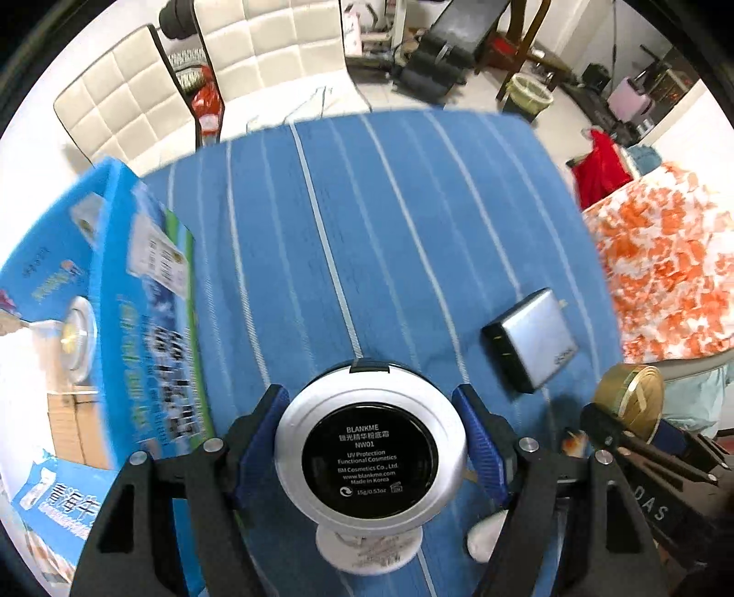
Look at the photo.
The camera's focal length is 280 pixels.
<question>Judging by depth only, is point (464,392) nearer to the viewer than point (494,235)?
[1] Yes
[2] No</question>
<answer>1</answer>
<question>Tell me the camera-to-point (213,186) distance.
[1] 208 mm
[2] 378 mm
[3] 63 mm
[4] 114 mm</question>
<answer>1</answer>
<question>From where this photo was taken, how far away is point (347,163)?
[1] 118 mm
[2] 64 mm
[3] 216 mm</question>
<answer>3</answer>
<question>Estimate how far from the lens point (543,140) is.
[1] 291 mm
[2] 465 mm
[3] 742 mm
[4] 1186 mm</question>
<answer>4</answer>
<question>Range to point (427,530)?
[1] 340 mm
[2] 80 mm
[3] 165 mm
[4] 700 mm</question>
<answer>3</answer>
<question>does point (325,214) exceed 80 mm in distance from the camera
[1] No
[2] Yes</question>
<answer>2</answer>
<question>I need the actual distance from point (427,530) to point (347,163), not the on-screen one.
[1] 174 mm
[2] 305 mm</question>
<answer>2</answer>
